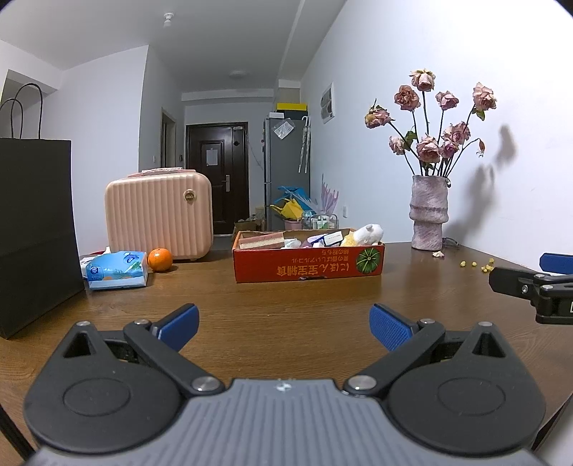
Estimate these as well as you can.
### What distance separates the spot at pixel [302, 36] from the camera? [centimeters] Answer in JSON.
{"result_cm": 227.8}

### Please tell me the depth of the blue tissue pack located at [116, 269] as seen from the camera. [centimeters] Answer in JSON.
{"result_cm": 47.7}

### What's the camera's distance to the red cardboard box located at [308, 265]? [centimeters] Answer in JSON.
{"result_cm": 55.5}

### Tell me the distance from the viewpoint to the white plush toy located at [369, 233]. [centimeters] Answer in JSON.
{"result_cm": 57.4}

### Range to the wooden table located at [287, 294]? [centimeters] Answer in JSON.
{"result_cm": 49.2}

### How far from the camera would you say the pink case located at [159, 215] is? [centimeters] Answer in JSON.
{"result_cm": 65.3}

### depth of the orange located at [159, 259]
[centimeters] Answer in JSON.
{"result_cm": 60.3}

